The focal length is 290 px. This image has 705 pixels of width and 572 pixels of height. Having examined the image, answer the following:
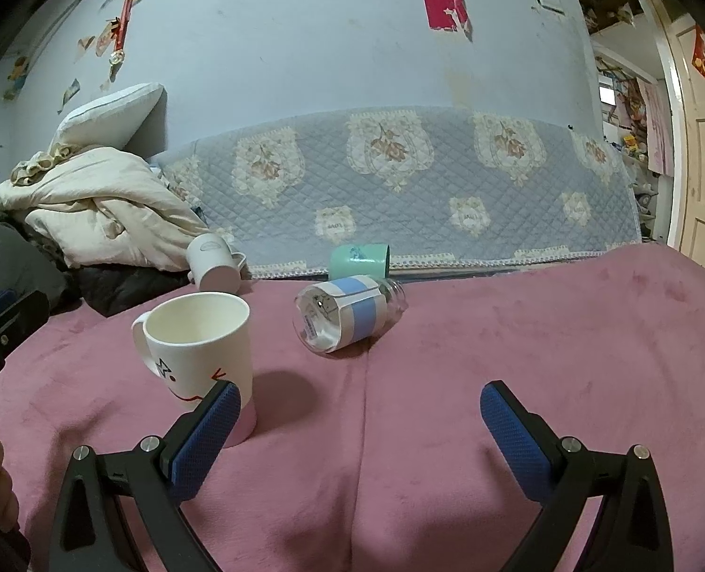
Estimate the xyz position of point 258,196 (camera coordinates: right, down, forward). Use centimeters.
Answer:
(-22.7, -21.8, 65.2)

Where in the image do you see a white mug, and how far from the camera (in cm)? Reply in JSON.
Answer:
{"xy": [213, 264], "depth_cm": 41.8}

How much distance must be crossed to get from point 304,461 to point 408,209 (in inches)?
20.86

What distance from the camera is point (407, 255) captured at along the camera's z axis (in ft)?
1.88

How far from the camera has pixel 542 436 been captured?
63mm

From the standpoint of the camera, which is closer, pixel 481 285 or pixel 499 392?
pixel 499 392

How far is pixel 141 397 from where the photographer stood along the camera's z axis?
0.23m

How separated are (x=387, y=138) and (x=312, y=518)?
667 millimetres

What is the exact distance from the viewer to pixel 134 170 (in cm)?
46.5

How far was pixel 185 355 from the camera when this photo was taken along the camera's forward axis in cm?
14.5

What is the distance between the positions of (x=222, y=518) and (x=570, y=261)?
72.1 cm

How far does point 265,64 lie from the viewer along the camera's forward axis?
0.61 meters

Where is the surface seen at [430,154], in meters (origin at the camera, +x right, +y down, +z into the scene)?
(0.172, -0.294, 0.582)

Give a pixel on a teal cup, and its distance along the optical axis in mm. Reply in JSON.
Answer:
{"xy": [360, 259], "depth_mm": 434}

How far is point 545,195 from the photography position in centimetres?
54.5

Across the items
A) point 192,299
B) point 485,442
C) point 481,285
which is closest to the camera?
point 485,442

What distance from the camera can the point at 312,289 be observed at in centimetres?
32.5

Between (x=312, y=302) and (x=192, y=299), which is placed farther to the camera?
(x=312, y=302)

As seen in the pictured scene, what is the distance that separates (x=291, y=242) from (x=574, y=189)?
70.0 cm
